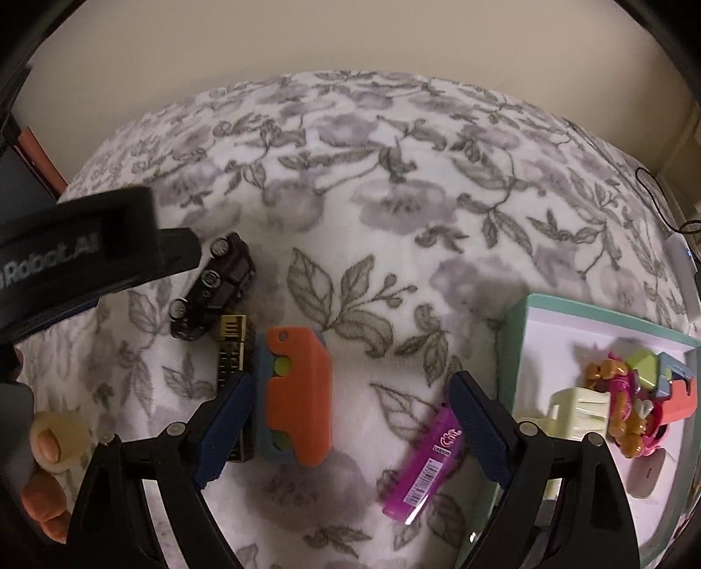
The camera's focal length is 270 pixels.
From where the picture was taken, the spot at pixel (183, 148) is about 0.253m away.
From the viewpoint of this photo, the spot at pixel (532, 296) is 0.114m away.
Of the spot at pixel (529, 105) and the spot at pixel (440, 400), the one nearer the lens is the spot at pixel (440, 400).
